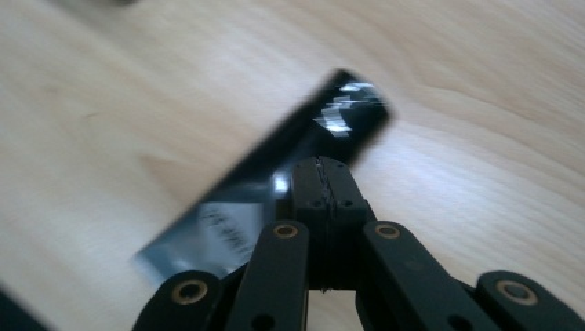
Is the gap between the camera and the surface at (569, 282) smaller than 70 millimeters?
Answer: no
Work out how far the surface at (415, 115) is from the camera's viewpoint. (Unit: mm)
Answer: Maybe 163 millimeters.
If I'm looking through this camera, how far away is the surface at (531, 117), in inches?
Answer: About 6.3 inches from the camera.
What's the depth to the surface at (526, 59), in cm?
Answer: Roughly 16.4 centimeters from the viewpoint.
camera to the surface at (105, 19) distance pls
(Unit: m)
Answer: The surface at (105, 19) sits about 0.176 meters away.
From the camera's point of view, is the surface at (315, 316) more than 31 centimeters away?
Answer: no
